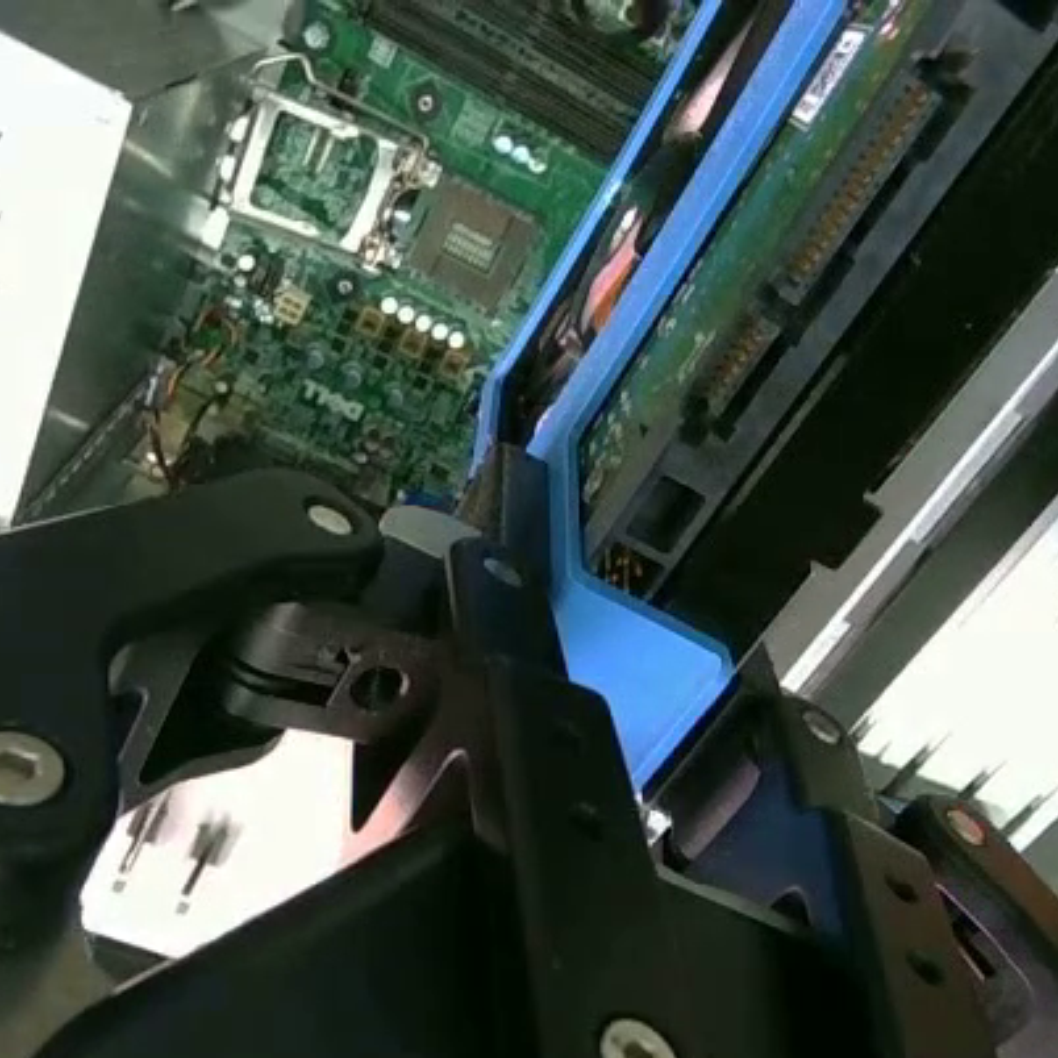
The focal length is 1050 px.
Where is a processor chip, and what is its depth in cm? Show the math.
Pixel: (469, 248)
Edge pixels: (423, 218), (518, 269)
Apparent size = √((518 − 423)² + (269 − 218)²) = 108 px
Actual size ≈ 4.1 cm
Distance = focal length × actual size ÷ apparent size = 1050 × 4.1 ÷ 108 = 39.9 cm
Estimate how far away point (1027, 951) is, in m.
0.10
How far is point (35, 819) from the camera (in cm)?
6.5
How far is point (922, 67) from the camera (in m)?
0.11
